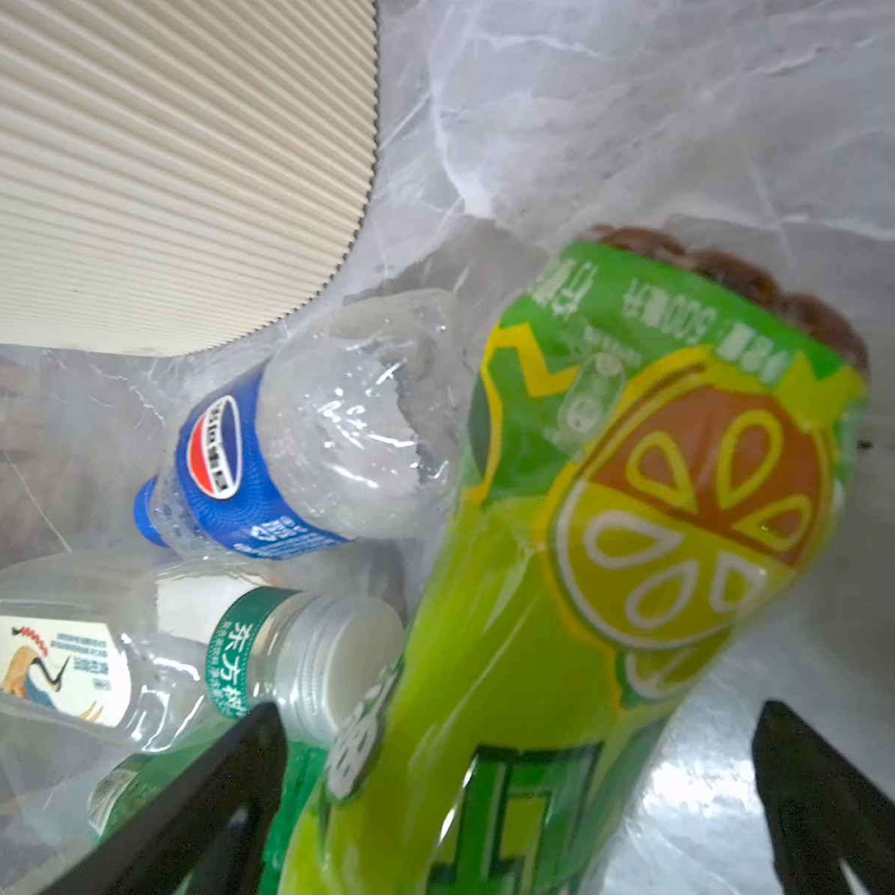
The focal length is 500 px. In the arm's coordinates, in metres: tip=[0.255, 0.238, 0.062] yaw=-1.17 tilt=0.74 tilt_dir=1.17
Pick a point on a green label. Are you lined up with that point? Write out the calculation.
Green label: at (233, 641)
Spot straight below the gripper: (507, 732)
Offset right in the picture ≈ -0.105 m
Offset up in the picture ≈ -0.003 m
Picture right, in the arm's axes = (cos(yaw), sin(yaw)) = (cos(-1.17), sin(-1.17)) = (0.390, -0.921)
Picture up, in the arm's axes = (-sin(yaw), cos(yaw)) = (0.921, 0.390)
Move = offset right · picture right + offset up · picture up = -0.105 · (0.390, -0.921) + (-0.003) · (0.921, 0.390) = (-0.044, 0.096) m
Goal = tip + move = (0.255, 0.238) + (-0.044, 0.096) = (0.211, 0.334) m
Length of the move = √((-0.044)² + 0.096²) = 0.106 m
Lined up (within 0.02 m)? 0.106 ≥ 0.02, so no
